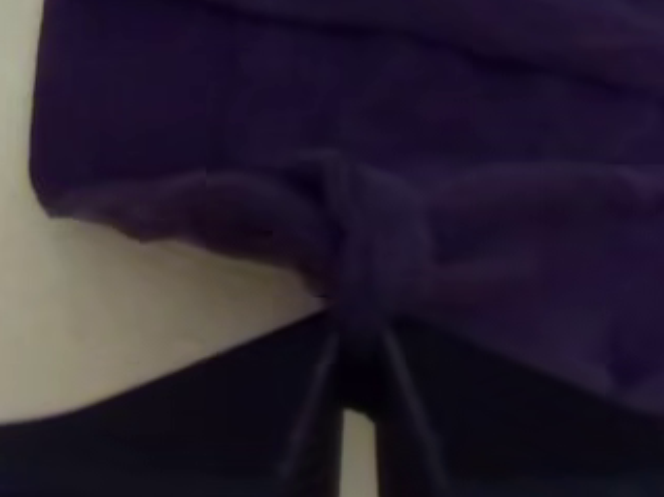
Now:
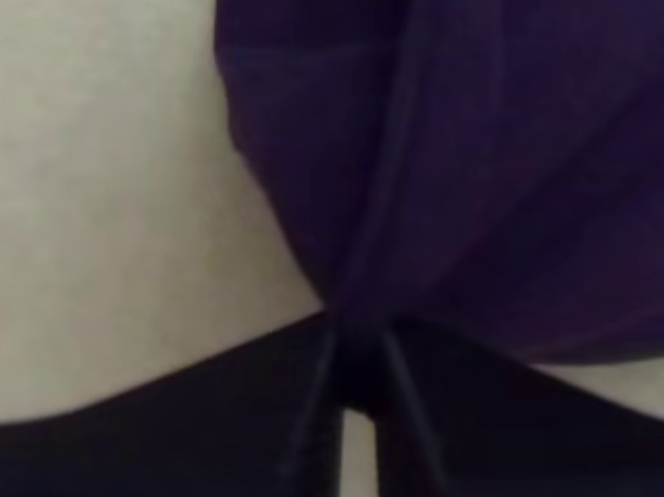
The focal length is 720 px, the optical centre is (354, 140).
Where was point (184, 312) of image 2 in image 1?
out of view
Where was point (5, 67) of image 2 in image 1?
out of view
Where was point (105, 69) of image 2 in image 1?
out of view
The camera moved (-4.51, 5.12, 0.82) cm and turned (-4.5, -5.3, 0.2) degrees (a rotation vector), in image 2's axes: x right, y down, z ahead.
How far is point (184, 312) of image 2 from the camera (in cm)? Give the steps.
Match in image 1: out of view, so can't triangulate
Estimated depth ~ 17.5 cm
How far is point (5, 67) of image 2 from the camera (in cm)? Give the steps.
Match in image 1: out of view, so can't triangulate
Estimated depth ~ 16.8 cm
